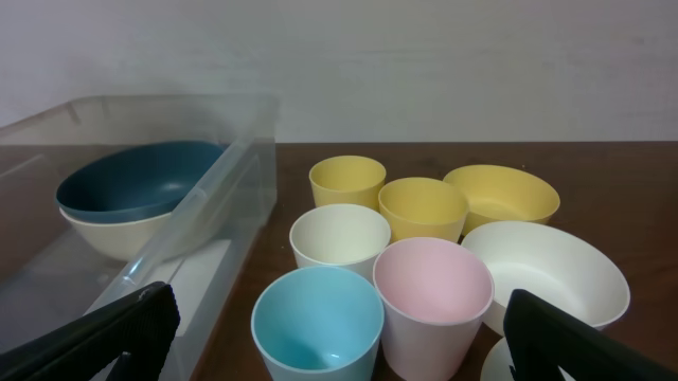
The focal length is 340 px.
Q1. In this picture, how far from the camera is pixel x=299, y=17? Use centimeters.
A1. 52.2 cm.

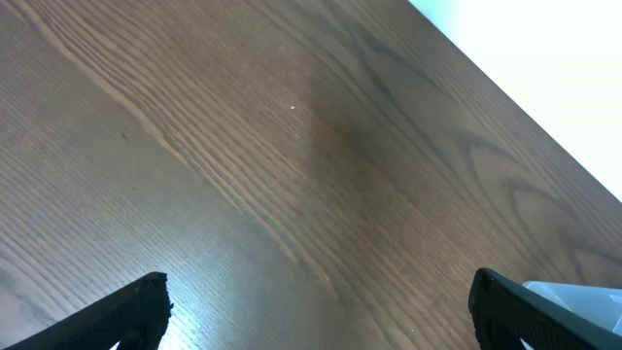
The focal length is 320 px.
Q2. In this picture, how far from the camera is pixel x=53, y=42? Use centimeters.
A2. 33.5 cm.

